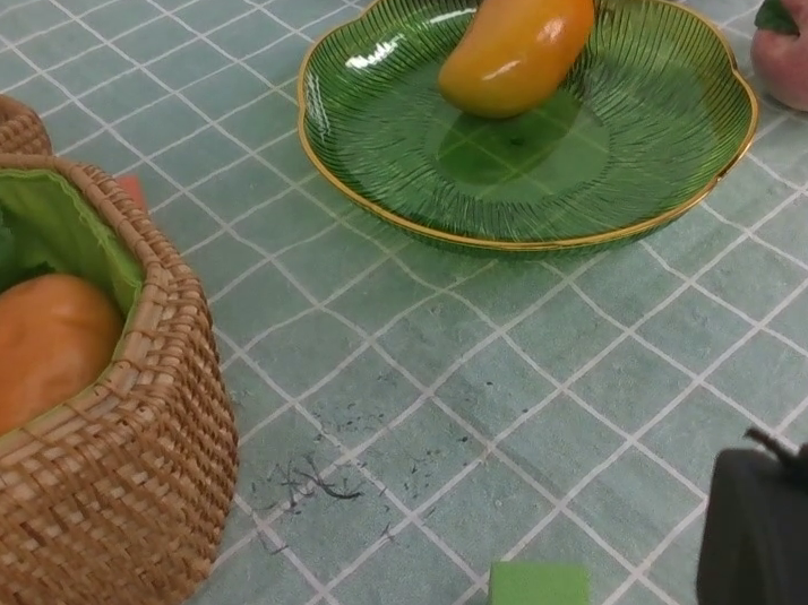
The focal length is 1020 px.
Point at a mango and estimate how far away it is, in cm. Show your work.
Pixel: (518, 50)
Edges: (473, 17), (566, 73)
Apparent size = √((566 − 473)² + (73 − 17)²) = 109 px
True size ≈ 5.9 cm
Depth = focal length × true size ÷ apparent size = 1020 × 5.9 ÷ 109 = 55.2 cm
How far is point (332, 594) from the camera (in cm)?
37.6
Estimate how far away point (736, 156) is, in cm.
49.0
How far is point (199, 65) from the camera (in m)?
0.610
